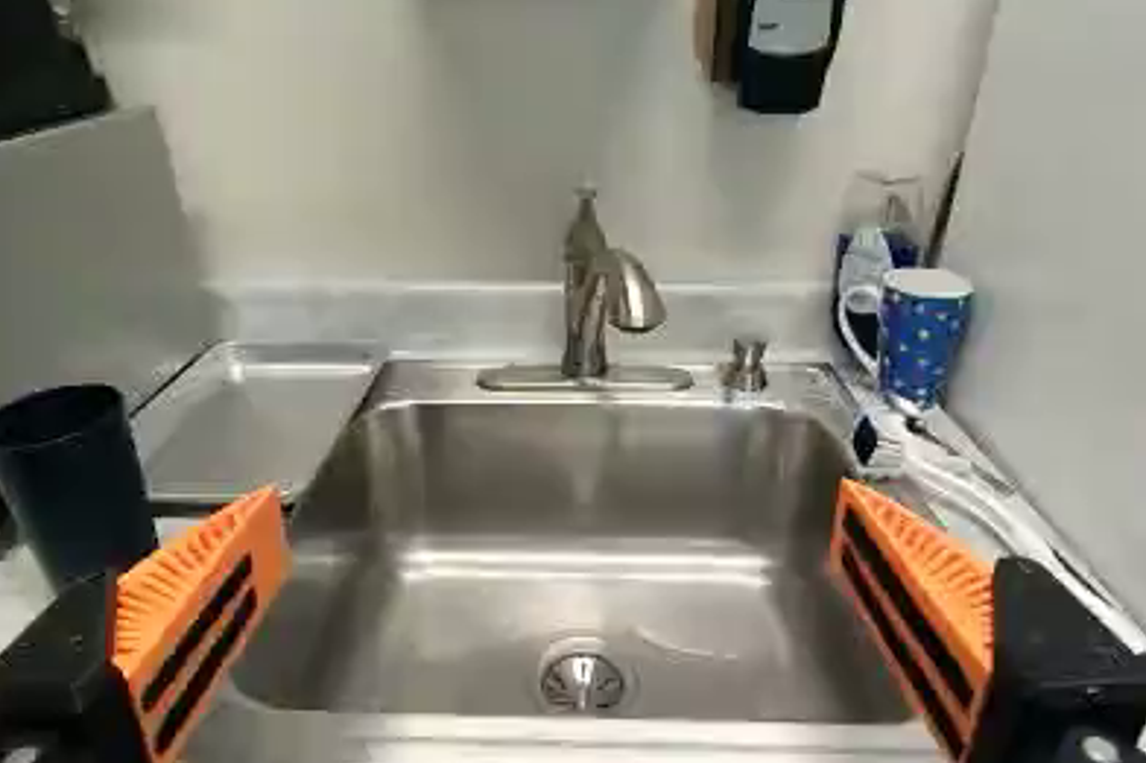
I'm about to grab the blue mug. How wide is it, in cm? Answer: 13.4
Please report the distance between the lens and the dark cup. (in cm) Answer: 45.6
